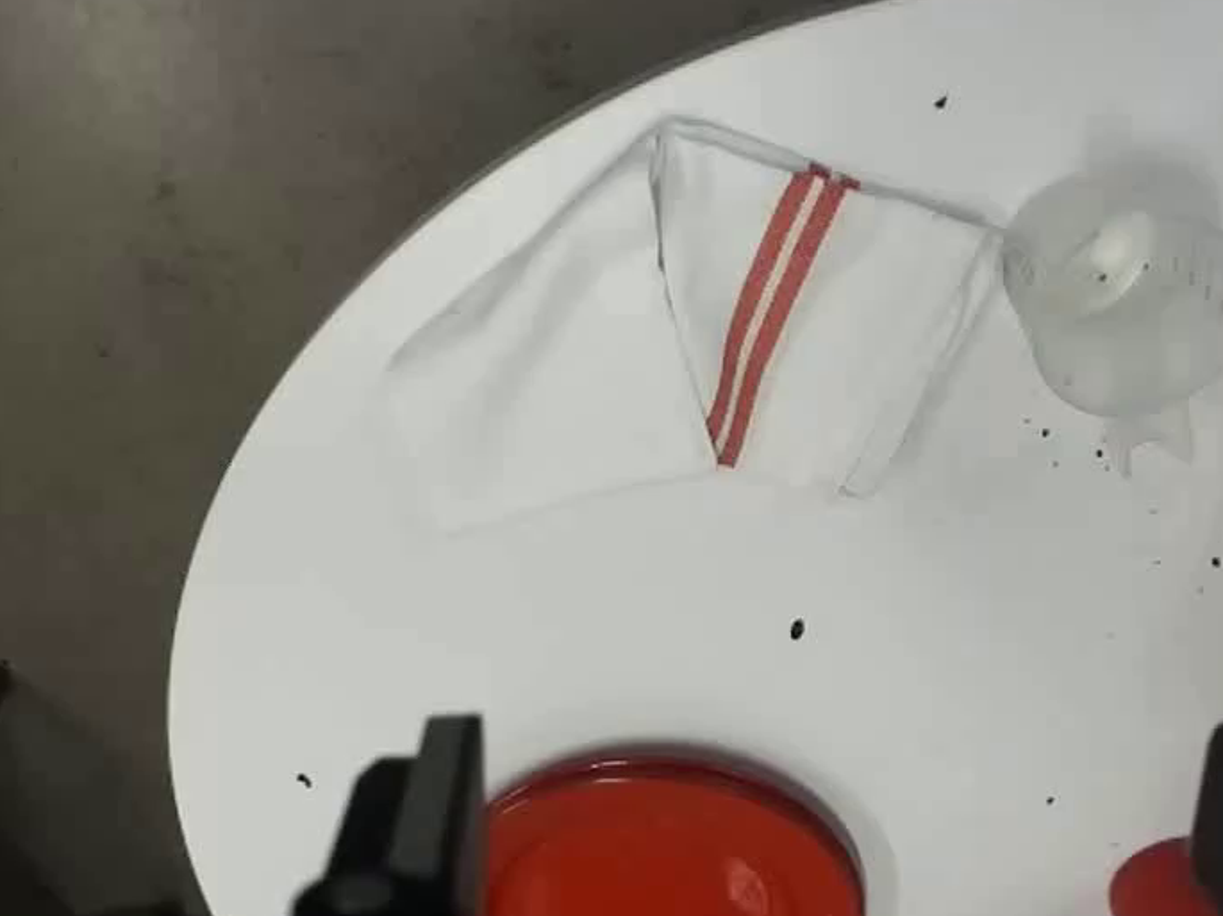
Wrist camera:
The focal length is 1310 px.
**Question:** Quick check: width of the bulkier white cloth at x=711, y=331? Use centimeters.
**Answer:** 16.4 centimetres

**Question:** I'm curious how long the bulkier white cloth at x=711, y=331 is. Use centimeters.
**Answer:** 26.2 centimetres

**Question:** Guess how far the bulkier white cloth at x=711, y=331 is from the lens. Use centimeters.
**Answer:** 59.6 centimetres

